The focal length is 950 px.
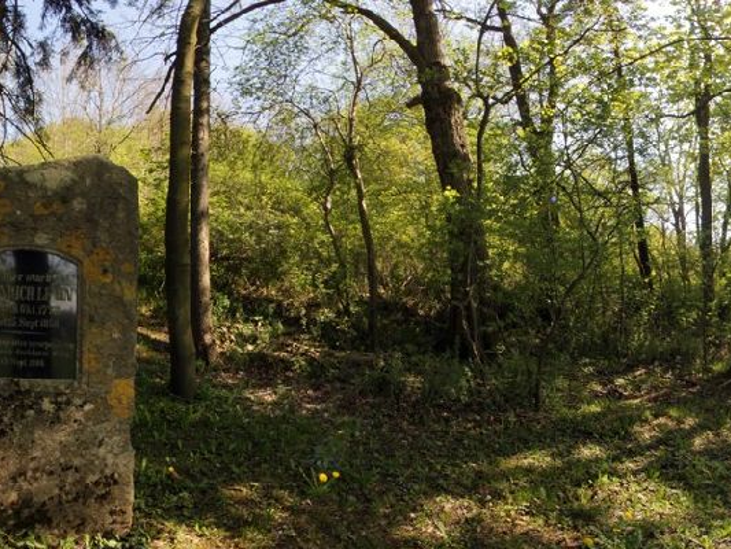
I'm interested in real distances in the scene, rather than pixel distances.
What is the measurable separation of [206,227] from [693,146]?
649 centimetres

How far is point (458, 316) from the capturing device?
11.3 m

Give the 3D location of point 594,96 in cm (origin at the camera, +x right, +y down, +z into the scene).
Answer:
(186, -161, 984)

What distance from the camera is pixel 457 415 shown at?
9.07 meters

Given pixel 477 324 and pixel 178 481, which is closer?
pixel 178 481

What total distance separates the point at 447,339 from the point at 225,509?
575 cm

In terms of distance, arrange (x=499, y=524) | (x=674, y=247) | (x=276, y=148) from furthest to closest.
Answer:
1. (x=674, y=247)
2. (x=276, y=148)
3. (x=499, y=524)

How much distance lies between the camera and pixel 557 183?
9.45 metres

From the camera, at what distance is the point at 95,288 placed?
211 inches

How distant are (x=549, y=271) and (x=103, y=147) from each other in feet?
21.1

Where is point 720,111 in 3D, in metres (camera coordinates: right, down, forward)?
(3.23, -1.62, 11.29)

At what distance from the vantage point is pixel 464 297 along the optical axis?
34.7 ft

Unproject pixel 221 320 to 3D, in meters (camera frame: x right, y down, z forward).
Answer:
(-1.61, 0.52, 10.75)

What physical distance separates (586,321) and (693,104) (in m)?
2.60

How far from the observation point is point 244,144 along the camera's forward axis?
465 inches

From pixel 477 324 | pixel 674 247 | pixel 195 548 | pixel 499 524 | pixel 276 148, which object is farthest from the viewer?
pixel 674 247

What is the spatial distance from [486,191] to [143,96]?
222 inches

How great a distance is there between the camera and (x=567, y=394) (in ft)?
33.3

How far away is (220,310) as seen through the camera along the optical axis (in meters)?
10.9

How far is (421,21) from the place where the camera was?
36.4ft

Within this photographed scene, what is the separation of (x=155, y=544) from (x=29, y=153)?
1061cm

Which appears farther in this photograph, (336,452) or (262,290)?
(262,290)

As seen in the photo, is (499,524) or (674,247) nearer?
(499,524)
